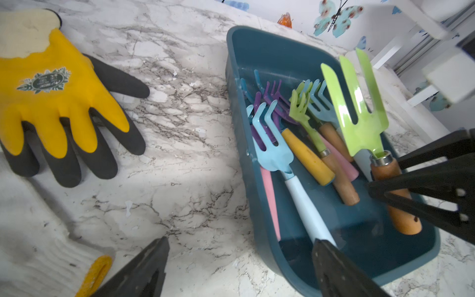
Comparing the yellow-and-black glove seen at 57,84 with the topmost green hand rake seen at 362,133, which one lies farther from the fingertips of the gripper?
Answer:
the yellow-and-black glove
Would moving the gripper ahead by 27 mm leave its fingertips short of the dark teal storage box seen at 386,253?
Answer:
yes
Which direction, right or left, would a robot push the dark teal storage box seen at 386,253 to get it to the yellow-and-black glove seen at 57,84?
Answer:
left
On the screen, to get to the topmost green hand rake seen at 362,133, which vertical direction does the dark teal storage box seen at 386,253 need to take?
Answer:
up
